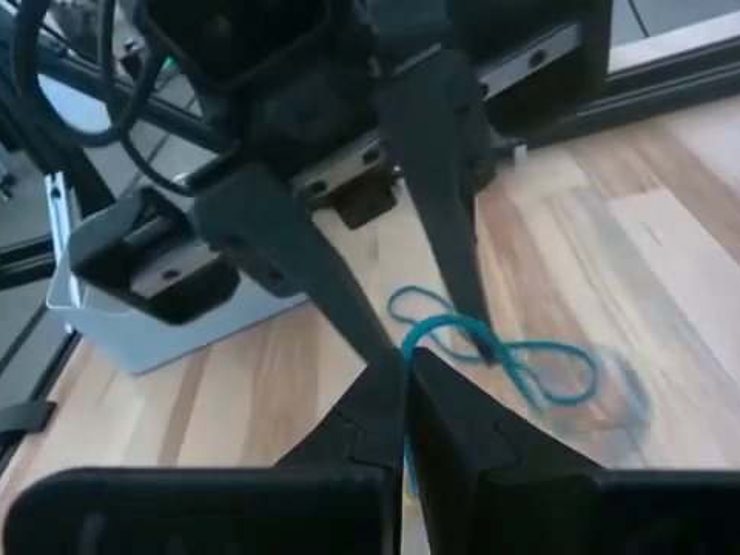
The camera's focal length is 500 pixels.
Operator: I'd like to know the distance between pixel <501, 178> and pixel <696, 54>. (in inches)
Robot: Approximately 8.8 in.
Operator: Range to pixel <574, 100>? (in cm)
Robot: Approximately 17.6 cm.
